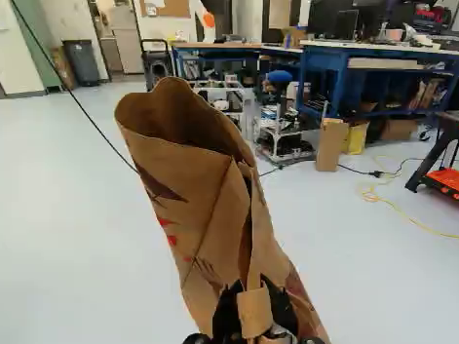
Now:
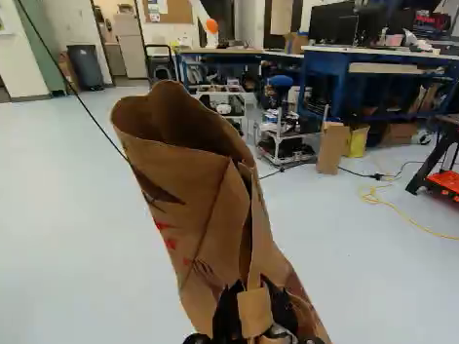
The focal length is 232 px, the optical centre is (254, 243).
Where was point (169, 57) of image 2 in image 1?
[165, 52]
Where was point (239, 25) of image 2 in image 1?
[237, 19]
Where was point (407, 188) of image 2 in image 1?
[407, 186]
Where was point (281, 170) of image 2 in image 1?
[279, 167]
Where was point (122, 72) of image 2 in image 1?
[118, 67]
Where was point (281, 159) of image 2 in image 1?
[279, 156]
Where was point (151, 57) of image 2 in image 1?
[148, 51]
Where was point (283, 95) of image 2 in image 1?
[281, 91]
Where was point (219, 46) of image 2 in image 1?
[217, 40]
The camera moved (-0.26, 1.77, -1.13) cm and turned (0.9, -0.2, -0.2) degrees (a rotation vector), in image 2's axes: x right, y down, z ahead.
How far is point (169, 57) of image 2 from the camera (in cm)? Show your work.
Match in image 1: (165, 52)
Lens distortion: small
With the camera's turn undone = (165, 52) rotated by (-0.9, 0.2, 0.2) degrees = (168, 58)
Shift in x = 168 − 169 = -1 px, too small to triangulate
Depth ≈ 335.6 cm
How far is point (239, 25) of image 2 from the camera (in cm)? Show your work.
Match in image 1: (237, 19)
Lens distortion: small
With the camera's turn undone = (237, 19) rotated by (-0.9, 0.2, 0.2) degrees = (239, 26)
Shift in y = 26 − 25 = 1 px, too small to triangulate
Depth ≈ 571.3 cm
